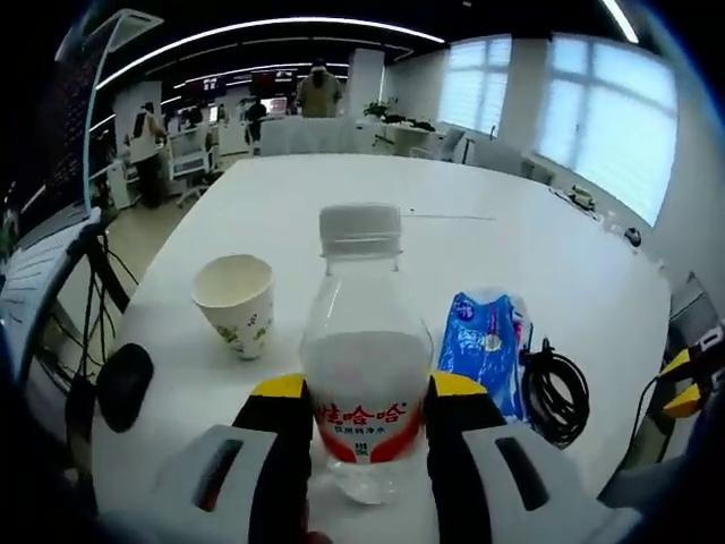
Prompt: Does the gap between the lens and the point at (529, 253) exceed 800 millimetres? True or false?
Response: false

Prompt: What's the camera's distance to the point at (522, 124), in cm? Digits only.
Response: 208.7

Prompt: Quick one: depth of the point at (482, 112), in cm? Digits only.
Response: 270.3

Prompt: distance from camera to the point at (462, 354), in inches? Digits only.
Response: 7.4

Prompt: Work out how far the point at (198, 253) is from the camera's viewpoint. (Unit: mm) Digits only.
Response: 311

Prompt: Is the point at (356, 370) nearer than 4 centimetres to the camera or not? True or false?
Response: false

